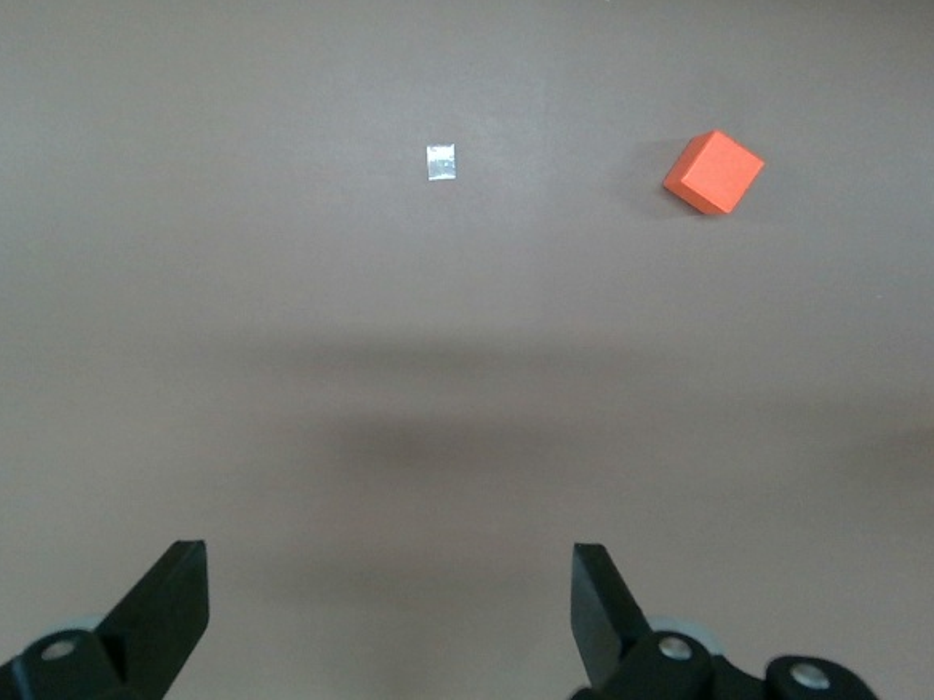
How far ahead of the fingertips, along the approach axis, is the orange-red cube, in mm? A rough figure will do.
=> Roughly 346mm
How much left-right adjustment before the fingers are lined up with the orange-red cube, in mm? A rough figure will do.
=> Right 239mm
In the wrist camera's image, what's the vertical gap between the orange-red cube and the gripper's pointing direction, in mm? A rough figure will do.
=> Up 157mm
